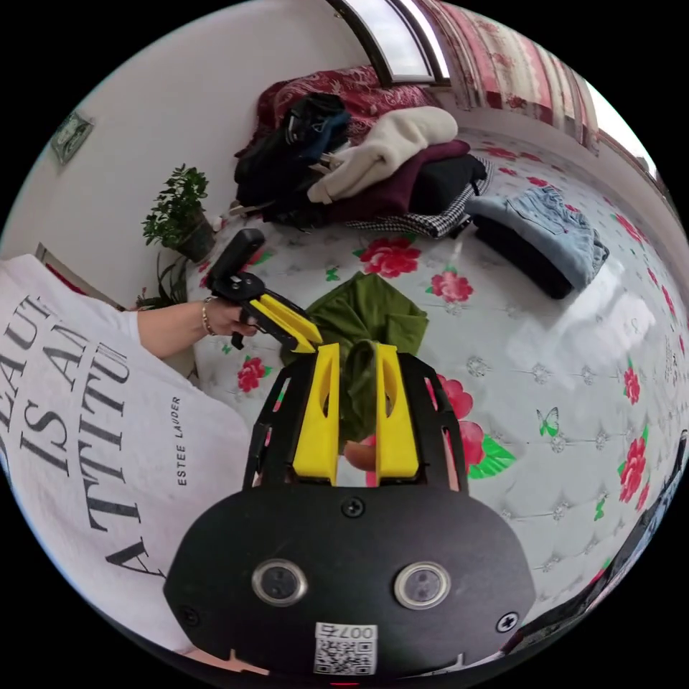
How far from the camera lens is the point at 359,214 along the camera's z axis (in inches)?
16.05

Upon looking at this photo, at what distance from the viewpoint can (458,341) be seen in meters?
0.283

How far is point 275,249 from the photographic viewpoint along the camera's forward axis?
572mm

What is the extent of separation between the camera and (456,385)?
0.851 feet

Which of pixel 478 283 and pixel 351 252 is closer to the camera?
pixel 478 283

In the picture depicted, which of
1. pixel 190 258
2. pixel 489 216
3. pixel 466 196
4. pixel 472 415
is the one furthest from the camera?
pixel 190 258

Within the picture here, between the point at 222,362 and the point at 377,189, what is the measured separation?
51.1 cm

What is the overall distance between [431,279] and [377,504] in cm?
38.1

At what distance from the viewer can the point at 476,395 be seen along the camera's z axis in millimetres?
244

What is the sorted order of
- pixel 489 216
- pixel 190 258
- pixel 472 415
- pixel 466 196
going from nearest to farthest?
pixel 472 415, pixel 489 216, pixel 466 196, pixel 190 258

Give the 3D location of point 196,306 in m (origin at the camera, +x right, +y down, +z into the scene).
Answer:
(-0.250, -0.074, 0.286)

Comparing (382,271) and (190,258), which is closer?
(382,271)

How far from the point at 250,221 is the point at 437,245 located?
0.863m

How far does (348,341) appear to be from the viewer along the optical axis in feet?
1.096

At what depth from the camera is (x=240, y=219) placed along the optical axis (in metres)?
0.868

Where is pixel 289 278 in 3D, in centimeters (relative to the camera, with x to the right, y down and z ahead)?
(-13.4, -18.0, 48.0)

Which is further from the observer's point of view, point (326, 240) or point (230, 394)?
point (326, 240)

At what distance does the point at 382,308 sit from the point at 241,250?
240mm

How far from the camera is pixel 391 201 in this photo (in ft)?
0.990

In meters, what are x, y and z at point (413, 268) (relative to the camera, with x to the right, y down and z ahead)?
(0.142, -0.164, 0.369)

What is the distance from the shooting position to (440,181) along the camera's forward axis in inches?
11.50

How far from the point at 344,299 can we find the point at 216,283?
0.749ft

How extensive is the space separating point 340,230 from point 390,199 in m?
0.229
